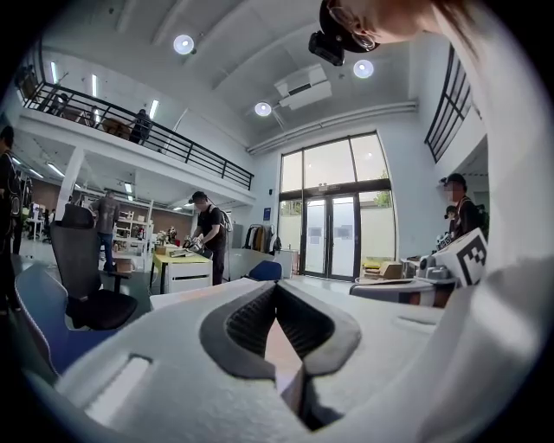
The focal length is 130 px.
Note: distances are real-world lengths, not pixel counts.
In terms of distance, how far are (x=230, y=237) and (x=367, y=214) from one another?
14.848 ft

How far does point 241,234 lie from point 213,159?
2976 mm

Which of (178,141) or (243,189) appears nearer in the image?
(178,141)

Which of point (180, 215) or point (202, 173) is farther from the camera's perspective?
point (180, 215)

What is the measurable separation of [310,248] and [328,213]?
1194mm

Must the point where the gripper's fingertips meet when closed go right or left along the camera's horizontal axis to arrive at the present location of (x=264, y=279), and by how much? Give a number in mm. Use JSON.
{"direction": "left", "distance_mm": 133}

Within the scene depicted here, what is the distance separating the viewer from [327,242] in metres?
3.578

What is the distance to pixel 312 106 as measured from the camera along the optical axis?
3.708 metres

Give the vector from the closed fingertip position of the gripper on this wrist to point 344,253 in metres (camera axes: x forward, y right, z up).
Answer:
(3.173, 1.861, -0.910)

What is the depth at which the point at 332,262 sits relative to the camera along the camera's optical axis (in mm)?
3401

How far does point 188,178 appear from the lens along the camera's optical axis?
2999 millimetres

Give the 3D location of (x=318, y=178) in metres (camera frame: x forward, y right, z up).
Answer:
(4.034, 1.370, 1.280)

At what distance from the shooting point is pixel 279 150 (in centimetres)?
485.3

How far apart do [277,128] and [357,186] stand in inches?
154.67

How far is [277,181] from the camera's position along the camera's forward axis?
15.323ft

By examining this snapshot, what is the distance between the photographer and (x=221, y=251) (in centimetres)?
197.8

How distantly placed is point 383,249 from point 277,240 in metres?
2.930

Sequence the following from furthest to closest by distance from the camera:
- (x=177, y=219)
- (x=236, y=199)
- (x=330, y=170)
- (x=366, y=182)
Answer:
(x=177, y=219) > (x=236, y=199) > (x=330, y=170) > (x=366, y=182)

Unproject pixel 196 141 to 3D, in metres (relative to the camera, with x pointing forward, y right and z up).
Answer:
(3.431, -2.500, 2.435)

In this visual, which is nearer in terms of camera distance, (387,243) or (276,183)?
(387,243)

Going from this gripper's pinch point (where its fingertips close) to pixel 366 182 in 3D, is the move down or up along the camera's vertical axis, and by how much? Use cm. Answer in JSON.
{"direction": "up", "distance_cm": 103.4}

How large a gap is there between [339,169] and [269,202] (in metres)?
2.591

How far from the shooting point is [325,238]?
142.49 inches

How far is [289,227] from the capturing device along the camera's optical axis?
4.293m

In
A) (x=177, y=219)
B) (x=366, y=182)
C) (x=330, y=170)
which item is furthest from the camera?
(x=177, y=219)

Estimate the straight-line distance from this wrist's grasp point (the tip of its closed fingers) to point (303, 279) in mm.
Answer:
3703

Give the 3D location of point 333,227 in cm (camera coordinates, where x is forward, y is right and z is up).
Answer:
(355.9, 165.8, -28.6)
